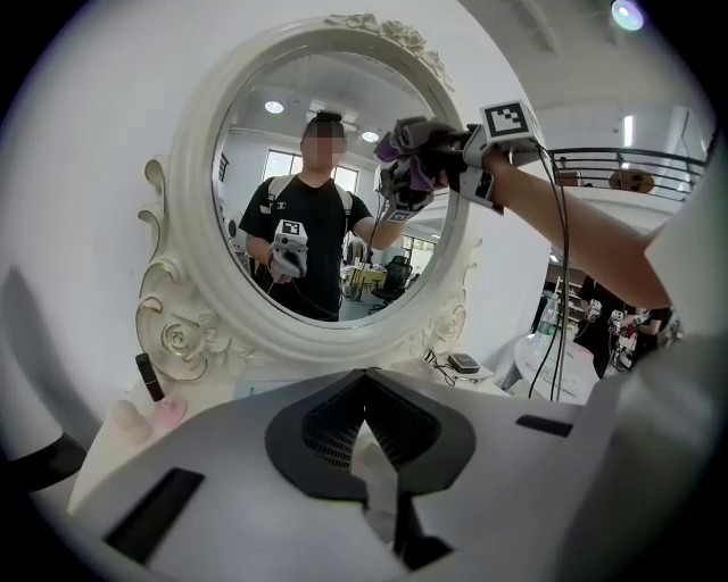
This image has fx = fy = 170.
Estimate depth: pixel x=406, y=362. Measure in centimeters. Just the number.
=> 36.9
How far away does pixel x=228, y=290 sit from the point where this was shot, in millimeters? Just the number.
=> 179
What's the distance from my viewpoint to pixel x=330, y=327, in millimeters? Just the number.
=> 286
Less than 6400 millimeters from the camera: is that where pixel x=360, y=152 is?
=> Yes.
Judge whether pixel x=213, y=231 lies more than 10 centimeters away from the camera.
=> Yes.
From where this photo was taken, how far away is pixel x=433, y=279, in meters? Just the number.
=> 0.347
